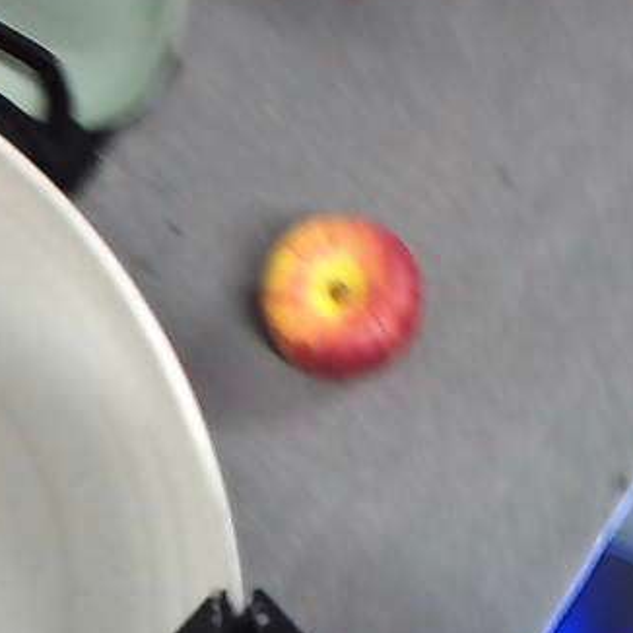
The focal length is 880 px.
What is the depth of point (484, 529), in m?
0.41
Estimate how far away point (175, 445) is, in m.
0.14
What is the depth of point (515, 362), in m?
0.42
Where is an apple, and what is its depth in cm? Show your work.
Pixel: (342, 280)
Opposite edges: (340, 216), (340, 377)
Apparent span = 377 − 216 = 161 px
Real span ≈ 7.7 cm
Depth = focal length × real span ÷ apparent span = 880 × 7.7 ÷ 161 = 42.1 cm
